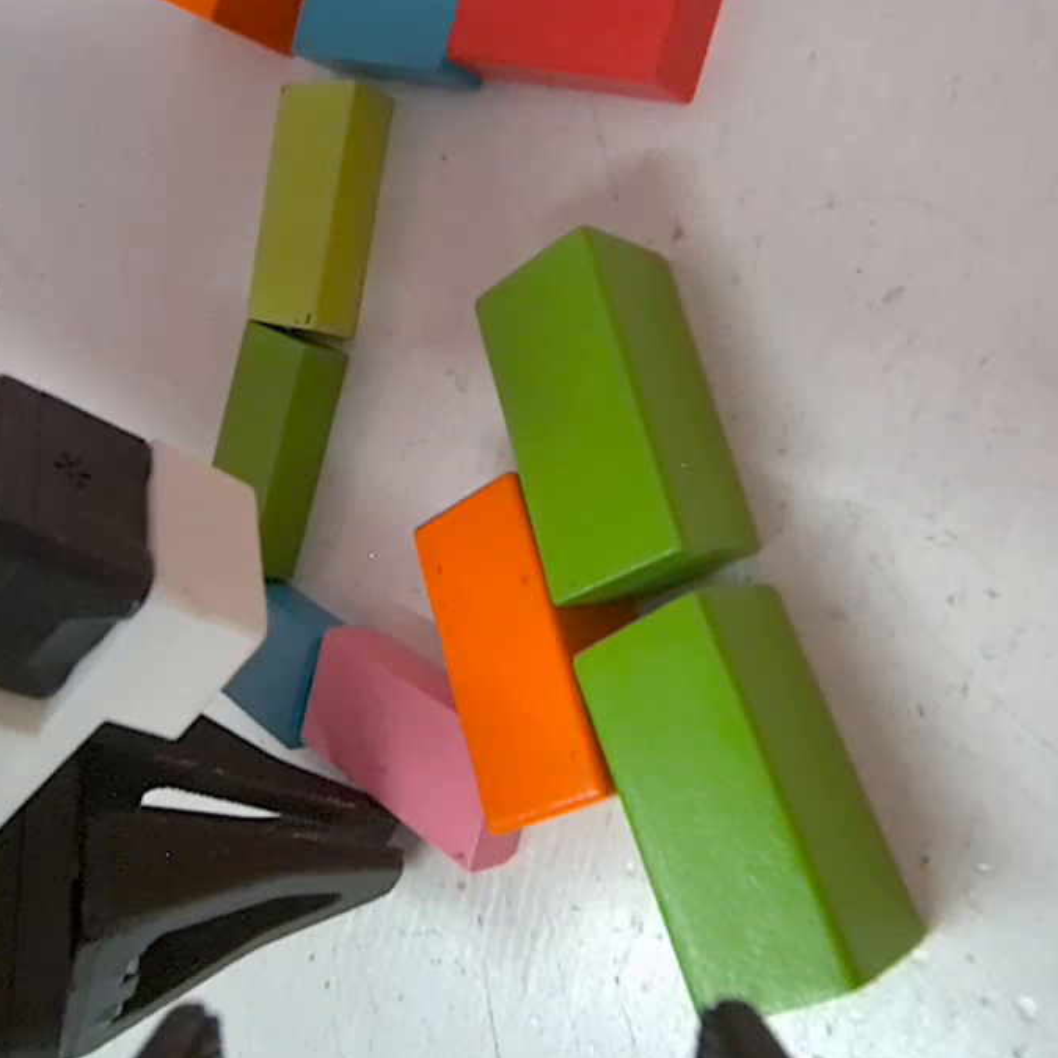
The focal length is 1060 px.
Am I right that the green block located at (774, 876) is wider than 80 millimeters? Write 1 for yes and 0 for no. 0
Camera distance of the green block located at (774, 876)? 164 millimeters
When you look at this photo, can you tell me which of the two, the orange block located at (512, 641) or the pink block located at (386, 732), is positioned farther away from the camera that took it? The pink block
